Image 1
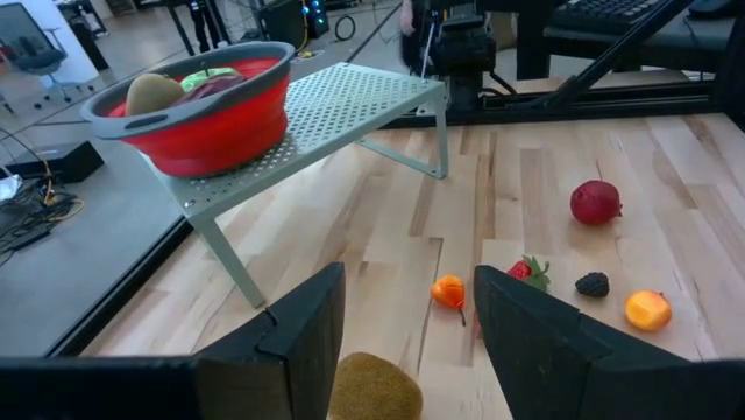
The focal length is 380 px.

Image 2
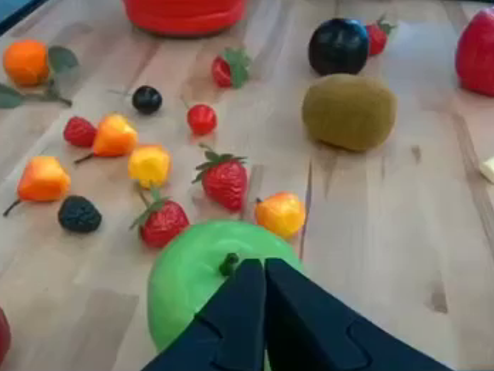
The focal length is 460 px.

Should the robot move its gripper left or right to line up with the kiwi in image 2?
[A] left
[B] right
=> B
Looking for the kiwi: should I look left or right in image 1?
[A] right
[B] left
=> B
